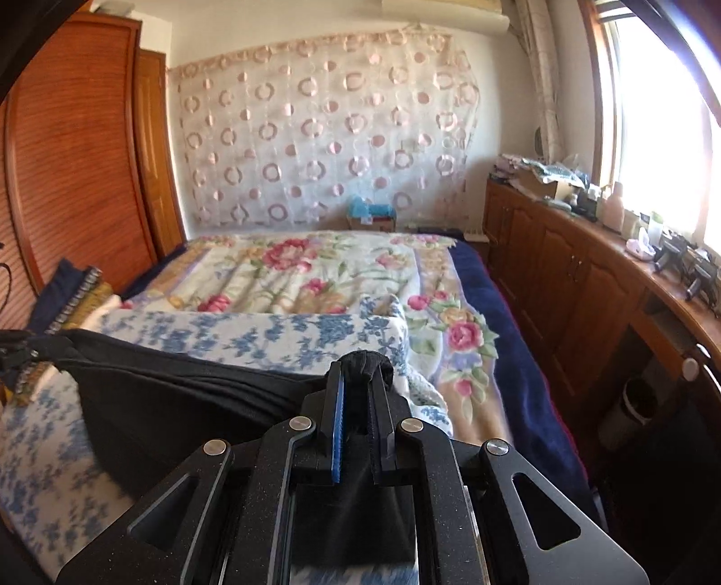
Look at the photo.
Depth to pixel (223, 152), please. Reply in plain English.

177.0 cm from the camera.

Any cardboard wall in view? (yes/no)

no

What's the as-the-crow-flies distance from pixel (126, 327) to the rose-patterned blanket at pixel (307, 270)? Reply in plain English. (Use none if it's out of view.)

My estimate is 75.6 cm.

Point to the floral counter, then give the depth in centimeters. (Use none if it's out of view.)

none

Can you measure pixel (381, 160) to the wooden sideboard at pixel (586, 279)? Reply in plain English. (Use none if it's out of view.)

About 152.4 cm.

